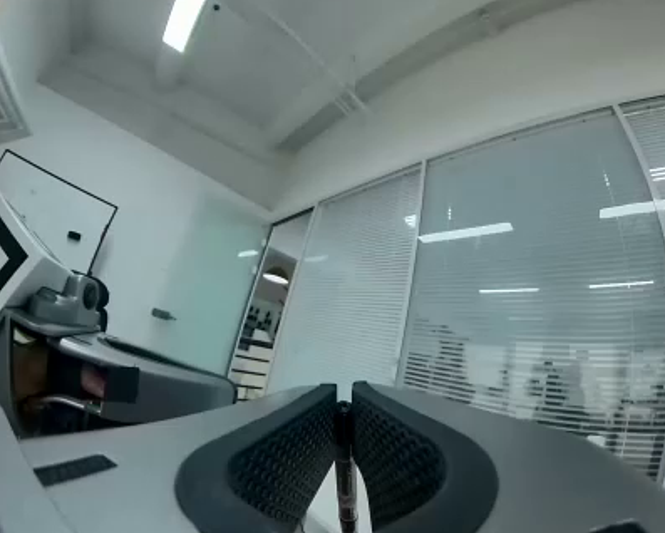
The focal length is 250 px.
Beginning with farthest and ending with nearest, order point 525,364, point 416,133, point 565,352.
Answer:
point 416,133, point 525,364, point 565,352

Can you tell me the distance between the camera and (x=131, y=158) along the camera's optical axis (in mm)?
1971

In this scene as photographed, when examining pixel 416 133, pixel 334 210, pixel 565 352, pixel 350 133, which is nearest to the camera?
pixel 565 352

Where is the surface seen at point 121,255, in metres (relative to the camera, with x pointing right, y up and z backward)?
(-1.854, 0.074, -1.903)

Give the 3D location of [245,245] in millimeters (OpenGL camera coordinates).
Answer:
(-908, 212, -2582)

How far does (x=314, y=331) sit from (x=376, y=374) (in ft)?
1.833

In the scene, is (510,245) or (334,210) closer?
(510,245)

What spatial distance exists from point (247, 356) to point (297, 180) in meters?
1.918

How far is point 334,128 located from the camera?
2.560 metres

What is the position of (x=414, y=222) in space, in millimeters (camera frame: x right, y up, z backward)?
(449, 243, -1324)

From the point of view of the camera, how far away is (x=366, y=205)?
5.559 feet

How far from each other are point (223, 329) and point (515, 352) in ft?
7.804

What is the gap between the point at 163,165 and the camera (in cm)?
214.2

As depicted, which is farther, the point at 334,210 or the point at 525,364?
the point at 334,210

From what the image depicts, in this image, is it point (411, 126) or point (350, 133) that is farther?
point (350, 133)

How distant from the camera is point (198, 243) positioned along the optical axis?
2.300 m

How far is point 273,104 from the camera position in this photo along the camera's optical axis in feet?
7.921

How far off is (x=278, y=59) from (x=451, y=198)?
6.720 ft

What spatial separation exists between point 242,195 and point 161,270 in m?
1.114

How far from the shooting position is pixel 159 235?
2099mm

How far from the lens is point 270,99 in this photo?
7.766ft

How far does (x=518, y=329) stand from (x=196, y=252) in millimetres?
2505

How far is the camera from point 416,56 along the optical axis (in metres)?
1.704
